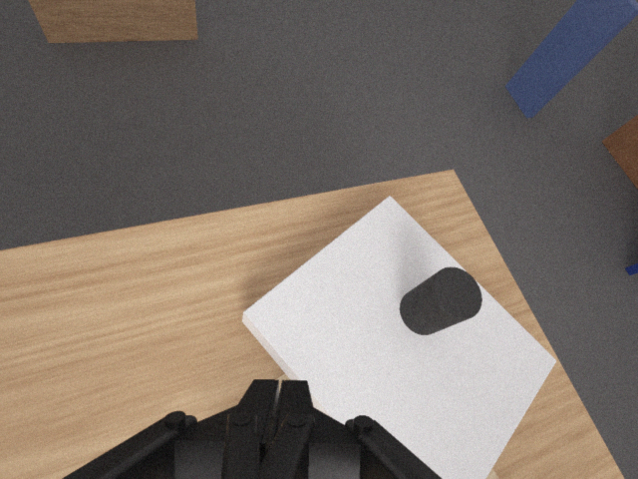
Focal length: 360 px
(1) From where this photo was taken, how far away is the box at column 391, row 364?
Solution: 31.9 centimeters
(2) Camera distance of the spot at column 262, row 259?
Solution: 37.7 centimeters
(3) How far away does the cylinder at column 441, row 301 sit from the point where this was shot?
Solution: 28.3 centimeters
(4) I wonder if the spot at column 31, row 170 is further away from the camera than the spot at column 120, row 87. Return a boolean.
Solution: false
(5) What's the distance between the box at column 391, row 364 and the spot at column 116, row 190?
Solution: 111.5 centimeters
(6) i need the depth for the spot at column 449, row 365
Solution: 33.1 centimeters
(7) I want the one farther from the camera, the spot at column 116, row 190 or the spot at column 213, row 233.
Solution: the spot at column 116, row 190
